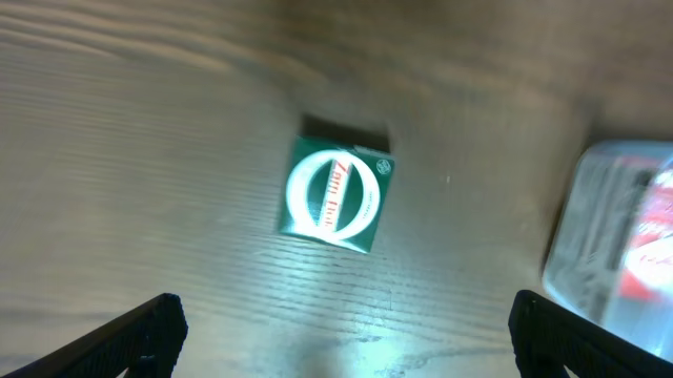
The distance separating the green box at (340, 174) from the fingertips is 4.7 inches.
